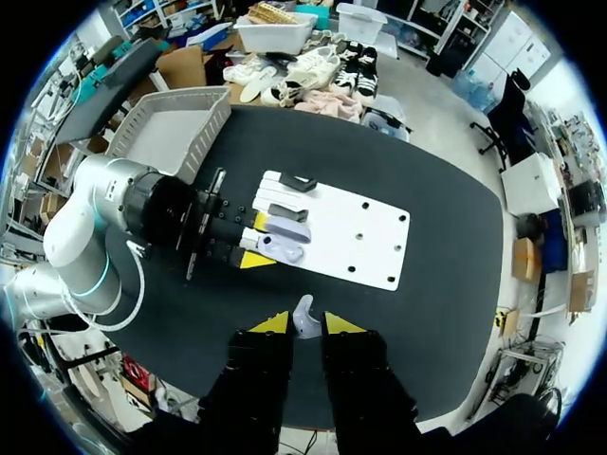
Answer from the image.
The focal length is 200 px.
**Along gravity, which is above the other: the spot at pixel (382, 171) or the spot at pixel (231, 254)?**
It's the spot at pixel (231, 254).

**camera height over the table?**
The camera is at 35.2 centimeters.

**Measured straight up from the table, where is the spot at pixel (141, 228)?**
It's 22.2 centimeters up.

